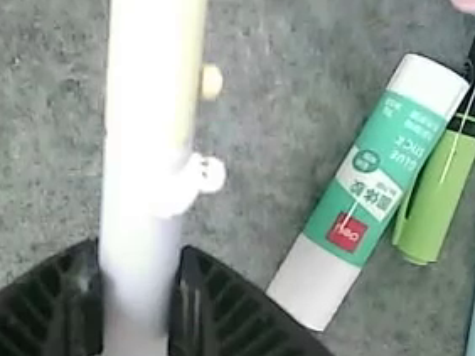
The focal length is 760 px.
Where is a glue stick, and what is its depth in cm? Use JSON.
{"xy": [319, 270], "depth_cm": 21.2}
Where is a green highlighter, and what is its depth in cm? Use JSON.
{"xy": [423, 220], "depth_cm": 22.3}
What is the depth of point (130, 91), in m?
0.11
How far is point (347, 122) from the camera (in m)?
0.22
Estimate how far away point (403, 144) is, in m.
0.21
